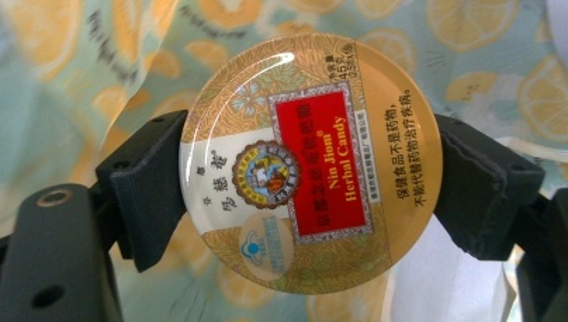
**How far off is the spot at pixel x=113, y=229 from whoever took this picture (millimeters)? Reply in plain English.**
The spot at pixel x=113, y=229 is at a depth of 69 mm.

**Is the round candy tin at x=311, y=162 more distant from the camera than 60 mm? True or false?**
True.

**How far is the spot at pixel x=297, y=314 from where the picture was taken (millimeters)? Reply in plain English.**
The spot at pixel x=297, y=314 lies at roughly 159 mm from the camera.

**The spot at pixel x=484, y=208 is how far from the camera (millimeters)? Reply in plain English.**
The distance from the camera to the spot at pixel x=484, y=208 is 70 mm.

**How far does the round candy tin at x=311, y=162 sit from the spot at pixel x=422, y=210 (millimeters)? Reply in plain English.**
Going straight from the spot at pixel x=422, y=210 to the round candy tin at x=311, y=162 covers 31 mm.

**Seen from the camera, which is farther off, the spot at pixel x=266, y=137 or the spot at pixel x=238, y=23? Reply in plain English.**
Between the spot at pixel x=266, y=137 and the spot at pixel x=238, y=23, the object deeper in the scene is the spot at pixel x=238, y=23.

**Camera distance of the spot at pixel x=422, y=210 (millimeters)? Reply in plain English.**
The spot at pixel x=422, y=210 sits 76 mm from the camera.

